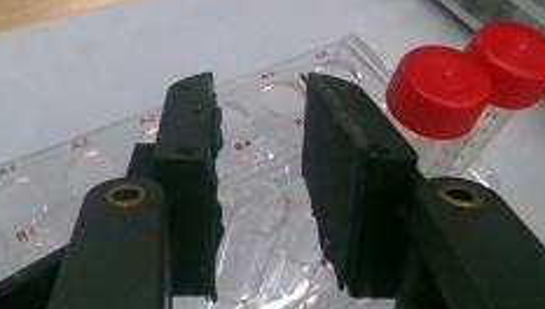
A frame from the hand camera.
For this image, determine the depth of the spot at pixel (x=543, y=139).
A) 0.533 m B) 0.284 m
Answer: B
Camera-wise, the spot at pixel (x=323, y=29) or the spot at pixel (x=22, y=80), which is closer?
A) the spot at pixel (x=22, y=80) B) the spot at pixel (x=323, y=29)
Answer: A
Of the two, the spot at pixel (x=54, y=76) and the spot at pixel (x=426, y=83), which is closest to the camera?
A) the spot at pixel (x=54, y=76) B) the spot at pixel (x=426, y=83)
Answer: B
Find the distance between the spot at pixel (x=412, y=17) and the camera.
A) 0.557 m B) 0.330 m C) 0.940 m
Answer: B
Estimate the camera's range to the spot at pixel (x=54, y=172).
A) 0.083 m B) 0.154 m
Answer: B
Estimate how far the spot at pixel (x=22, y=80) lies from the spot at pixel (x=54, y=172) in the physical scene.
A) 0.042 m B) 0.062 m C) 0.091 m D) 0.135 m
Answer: D
